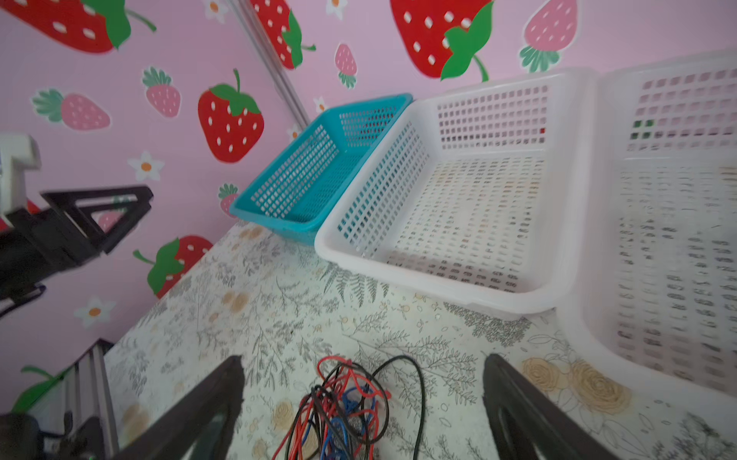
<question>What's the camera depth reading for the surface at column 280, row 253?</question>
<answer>51.9 centimeters</answer>
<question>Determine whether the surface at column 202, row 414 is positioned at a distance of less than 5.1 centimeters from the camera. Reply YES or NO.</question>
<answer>NO</answer>
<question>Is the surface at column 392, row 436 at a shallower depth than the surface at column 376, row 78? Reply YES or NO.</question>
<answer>YES</answer>
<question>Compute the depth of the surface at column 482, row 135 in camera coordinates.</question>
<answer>44.4 centimeters</answer>
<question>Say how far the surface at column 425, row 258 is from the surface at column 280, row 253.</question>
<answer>29.9 centimeters</answer>
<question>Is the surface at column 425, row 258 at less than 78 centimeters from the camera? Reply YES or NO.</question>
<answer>YES</answer>
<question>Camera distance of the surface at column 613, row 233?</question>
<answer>28.7 centimeters</answer>
